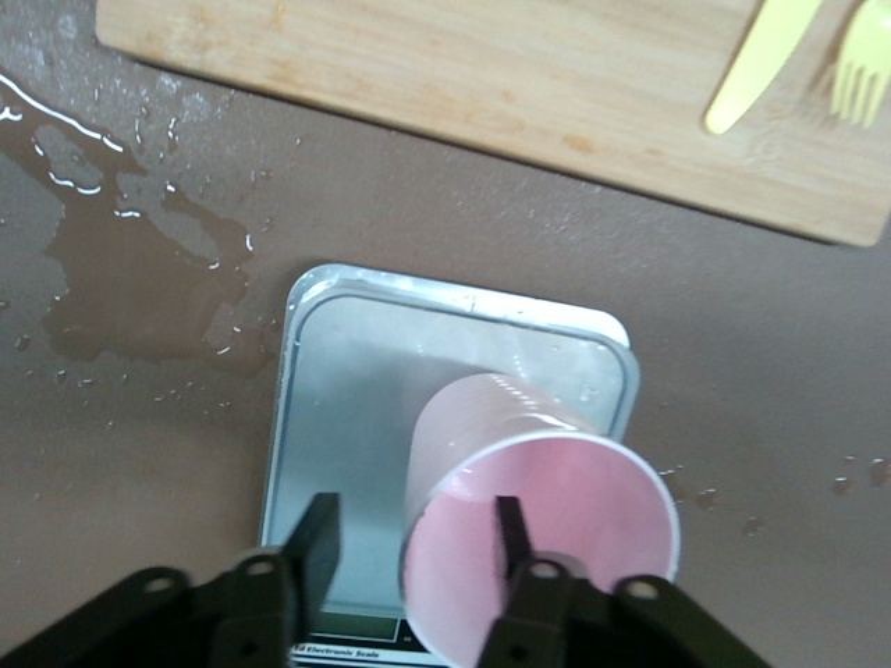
From the tips of the fingers, how far forward along the approach axis is the cup located at (557, 522)? Round it. Say it as you would aloud. -> four centimetres
My hand camera: how far up or down to the wooden cutting board located at (487, 71) from my aim? Round it. Say it as you would aloud. -> up: sixteen centimetres
Estimate how much forward motion is left before the fingertips draw even with the wooden cutting board located at (487, 71). Round it. Say it as you would aloud. -> six centimetres
The cup located at (557, 522), left of the hand or right of it? -> right
Whether the wooden cutting board located at (487, 71) is to the gripper's right. -> yes
